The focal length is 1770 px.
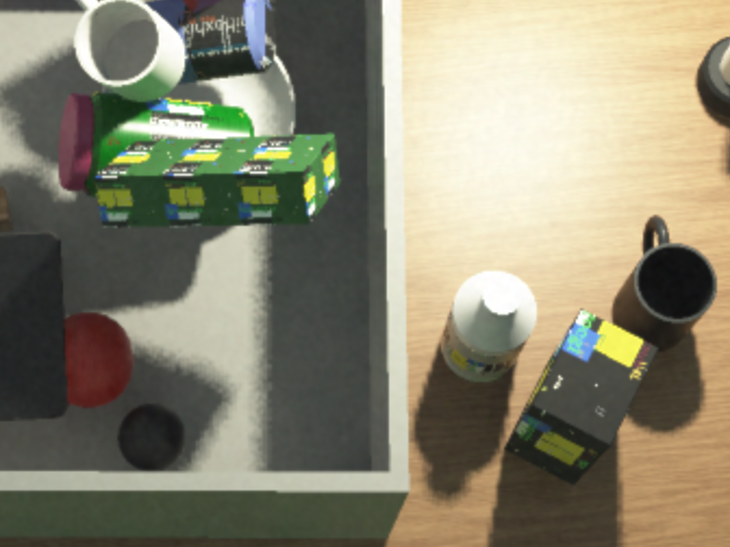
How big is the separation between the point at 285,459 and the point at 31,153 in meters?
0.354

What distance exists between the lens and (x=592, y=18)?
1.626 m

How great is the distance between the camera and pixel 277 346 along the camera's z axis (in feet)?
4.969

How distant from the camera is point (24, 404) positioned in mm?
1413

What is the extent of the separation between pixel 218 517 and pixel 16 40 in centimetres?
49.7

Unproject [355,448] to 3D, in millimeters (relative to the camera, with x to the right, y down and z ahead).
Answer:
(-8, 148, 1492)

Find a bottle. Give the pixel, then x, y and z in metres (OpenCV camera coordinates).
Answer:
(487,326), at (0.097, 0.042, 1.406)

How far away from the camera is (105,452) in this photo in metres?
1.479

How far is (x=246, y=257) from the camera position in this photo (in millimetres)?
1537

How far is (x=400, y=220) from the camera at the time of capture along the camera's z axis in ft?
4.346

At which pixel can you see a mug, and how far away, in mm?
[665,287], 1549 mm

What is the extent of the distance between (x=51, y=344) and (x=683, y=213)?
56.7 centimetres

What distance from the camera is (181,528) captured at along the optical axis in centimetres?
141.8

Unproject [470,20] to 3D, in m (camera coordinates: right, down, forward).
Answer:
(0.096, -0.230, 1.618)

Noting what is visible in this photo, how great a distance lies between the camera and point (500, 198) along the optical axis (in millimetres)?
1569
